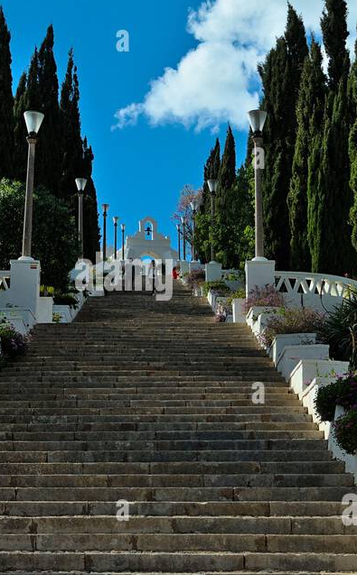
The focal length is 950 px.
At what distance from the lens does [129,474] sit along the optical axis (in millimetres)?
9904

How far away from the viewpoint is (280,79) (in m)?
36.2

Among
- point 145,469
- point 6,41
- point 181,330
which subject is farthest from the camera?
point 6,41

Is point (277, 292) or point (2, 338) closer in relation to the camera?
point (2, 338)

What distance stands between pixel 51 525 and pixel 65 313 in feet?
43.4

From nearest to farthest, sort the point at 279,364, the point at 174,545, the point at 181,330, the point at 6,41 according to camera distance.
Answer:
the point at 174,545, the point at 279,364, the point at 181,330, the point at 6,41

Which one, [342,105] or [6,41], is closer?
[342,105]

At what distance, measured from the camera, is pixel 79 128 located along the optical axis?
4592 cm

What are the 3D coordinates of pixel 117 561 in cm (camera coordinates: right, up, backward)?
(-50, -224, -768)

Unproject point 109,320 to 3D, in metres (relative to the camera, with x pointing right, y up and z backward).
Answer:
(-1.48, -0.72, -20.31)

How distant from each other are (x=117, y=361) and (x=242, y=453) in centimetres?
526

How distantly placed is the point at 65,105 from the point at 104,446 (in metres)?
37.1

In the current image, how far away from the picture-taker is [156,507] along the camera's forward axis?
8.97 metres

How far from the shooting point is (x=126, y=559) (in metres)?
7.70

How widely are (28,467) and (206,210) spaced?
1449 inches

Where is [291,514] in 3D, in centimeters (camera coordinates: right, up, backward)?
(109, -220, -915)

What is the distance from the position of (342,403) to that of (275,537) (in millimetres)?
2719

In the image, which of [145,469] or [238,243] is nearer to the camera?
[145,469]

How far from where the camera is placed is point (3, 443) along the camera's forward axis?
35.9ft

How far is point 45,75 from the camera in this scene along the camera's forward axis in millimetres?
43692

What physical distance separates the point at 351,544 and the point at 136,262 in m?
40.6

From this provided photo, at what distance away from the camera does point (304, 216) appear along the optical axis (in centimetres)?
3023

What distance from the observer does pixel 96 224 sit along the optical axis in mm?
51938
